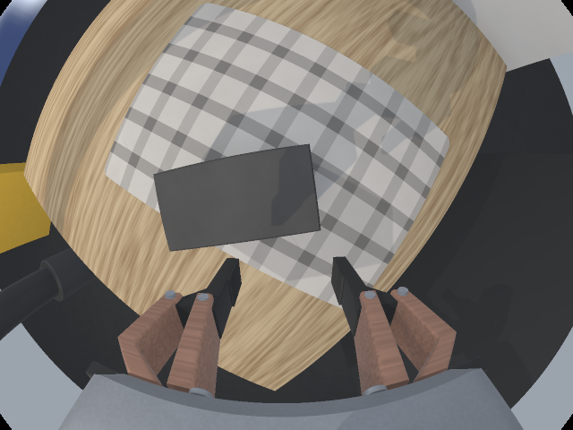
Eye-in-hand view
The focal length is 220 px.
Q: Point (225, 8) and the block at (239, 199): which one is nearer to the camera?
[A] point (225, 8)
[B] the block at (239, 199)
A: B
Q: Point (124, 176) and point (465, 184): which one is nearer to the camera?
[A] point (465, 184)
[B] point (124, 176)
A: B
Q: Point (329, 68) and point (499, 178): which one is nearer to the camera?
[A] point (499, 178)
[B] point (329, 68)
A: B
